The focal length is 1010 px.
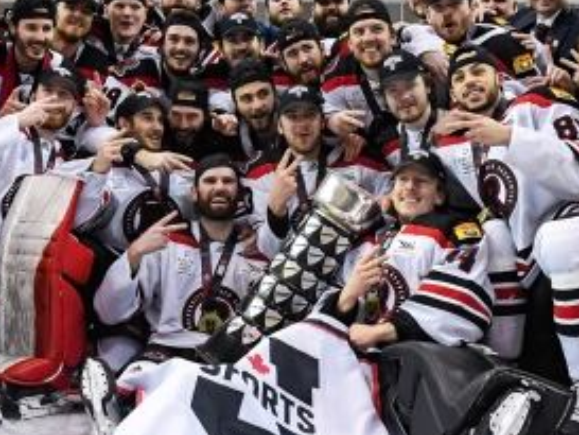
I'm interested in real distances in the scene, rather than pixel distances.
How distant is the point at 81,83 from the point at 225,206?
0.95 m

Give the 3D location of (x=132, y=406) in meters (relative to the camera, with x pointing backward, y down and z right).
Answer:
(-3.07, 0.58, -0.48)

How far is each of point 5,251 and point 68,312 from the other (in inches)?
12.5

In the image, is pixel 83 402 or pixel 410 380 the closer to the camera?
pixel 410 380

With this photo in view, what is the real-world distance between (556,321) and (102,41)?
289 cm

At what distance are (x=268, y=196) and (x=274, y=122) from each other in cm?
40

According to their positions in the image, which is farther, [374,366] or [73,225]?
[73,225]

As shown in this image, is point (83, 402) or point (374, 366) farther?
point (83, 402)

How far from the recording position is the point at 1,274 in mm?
3611

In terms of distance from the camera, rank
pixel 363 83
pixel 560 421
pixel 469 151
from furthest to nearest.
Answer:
pixel 363 83
pixel 469 151
pixel 560 421

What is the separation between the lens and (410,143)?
11.9 ft

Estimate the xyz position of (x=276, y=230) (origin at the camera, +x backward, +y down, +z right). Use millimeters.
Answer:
(-3680, 49, -44)

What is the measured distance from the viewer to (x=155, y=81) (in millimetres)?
4606

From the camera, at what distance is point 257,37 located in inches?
177

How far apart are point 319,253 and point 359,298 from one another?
36 centimetres

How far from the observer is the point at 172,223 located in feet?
12.4

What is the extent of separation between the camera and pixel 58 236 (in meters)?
3.61

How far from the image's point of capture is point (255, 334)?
3296mm

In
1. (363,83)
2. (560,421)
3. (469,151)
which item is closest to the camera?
(560,421)

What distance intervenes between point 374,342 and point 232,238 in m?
1.05

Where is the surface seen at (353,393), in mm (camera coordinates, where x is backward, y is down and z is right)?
(-2715, 478, 173)

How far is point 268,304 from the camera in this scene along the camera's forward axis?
132 inches

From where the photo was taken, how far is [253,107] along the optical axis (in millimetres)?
3993
